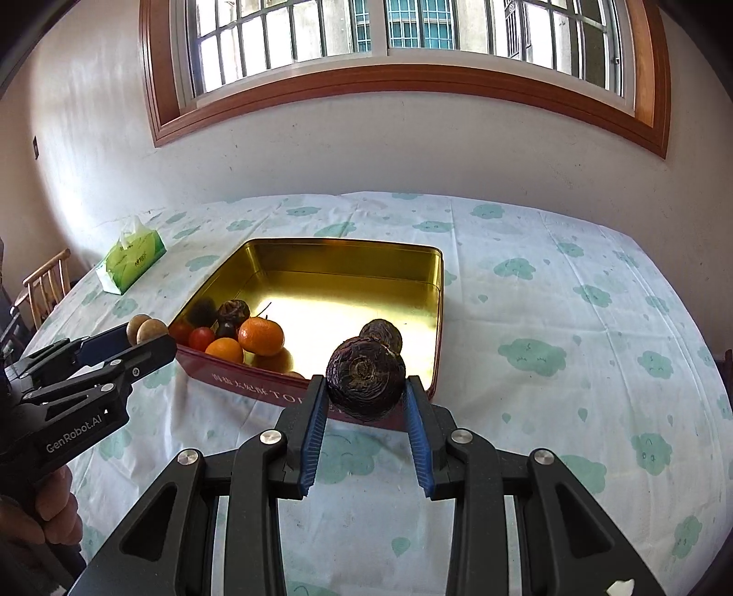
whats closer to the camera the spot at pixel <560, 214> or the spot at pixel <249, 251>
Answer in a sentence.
The spot at pixel <249, 251> is closer.

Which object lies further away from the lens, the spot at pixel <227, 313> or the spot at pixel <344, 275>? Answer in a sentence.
It would be the spot at pixel <344, 275>.

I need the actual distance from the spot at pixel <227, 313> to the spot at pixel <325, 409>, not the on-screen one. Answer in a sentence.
It comes to 204 mm.

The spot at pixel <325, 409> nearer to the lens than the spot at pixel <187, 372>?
yes

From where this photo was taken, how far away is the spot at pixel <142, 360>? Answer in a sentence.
That's 120 mm.

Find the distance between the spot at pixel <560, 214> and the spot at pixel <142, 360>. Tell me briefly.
Around 653 mm.

